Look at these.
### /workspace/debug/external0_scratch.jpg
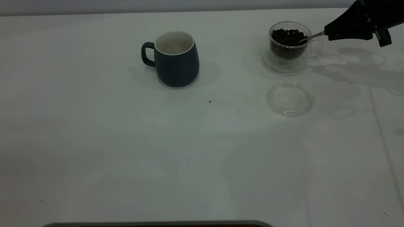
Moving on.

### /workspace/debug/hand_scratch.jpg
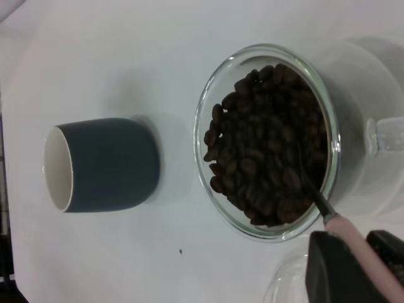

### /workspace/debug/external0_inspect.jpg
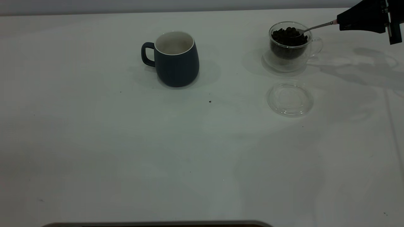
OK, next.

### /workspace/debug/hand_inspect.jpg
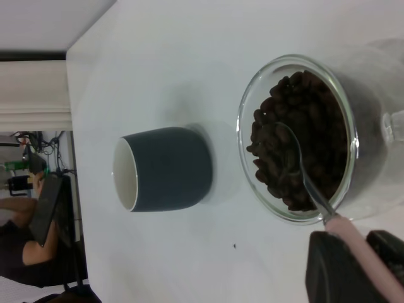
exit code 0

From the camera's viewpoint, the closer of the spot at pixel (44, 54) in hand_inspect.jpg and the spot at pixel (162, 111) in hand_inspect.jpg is the spot at pixel (162, 111) in hand_inspect.jpg.
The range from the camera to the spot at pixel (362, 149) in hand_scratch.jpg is 22 cm.
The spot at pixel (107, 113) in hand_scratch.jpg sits 46 cm from the camera.
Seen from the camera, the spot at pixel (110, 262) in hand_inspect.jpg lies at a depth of 81 cm.
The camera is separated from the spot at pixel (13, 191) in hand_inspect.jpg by 250 cm.
